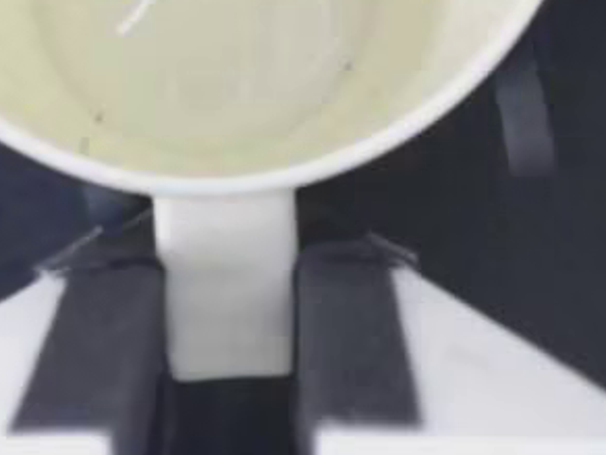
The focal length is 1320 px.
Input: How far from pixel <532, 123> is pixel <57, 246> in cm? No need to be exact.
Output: 10
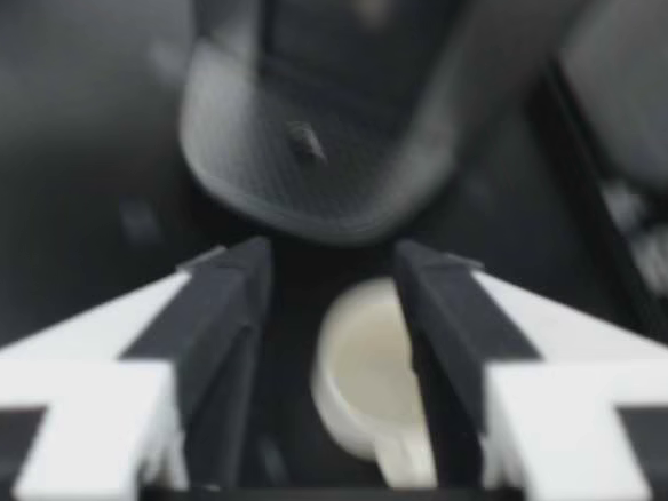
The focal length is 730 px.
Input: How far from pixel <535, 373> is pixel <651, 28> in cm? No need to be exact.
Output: 61
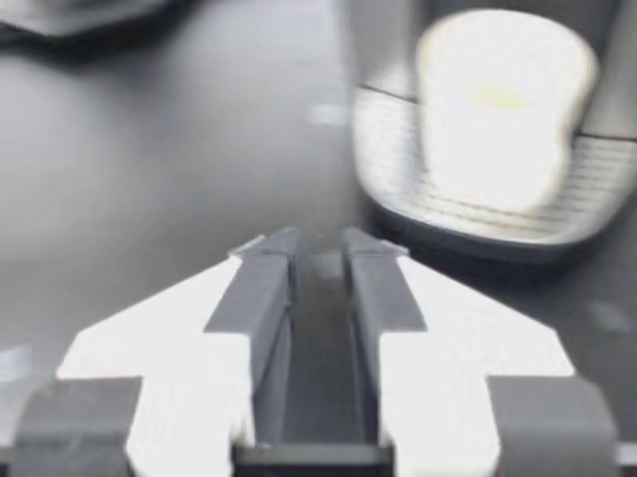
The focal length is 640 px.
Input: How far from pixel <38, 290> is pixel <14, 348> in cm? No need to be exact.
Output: 4
